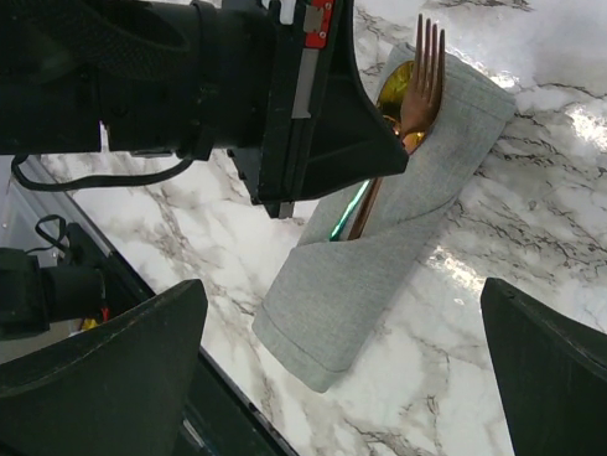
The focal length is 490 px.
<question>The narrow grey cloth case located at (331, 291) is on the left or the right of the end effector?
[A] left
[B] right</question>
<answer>[A] left</answer>
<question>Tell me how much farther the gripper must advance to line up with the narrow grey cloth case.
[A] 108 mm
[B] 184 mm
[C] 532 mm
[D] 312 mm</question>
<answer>[A] 108 mm</answer>
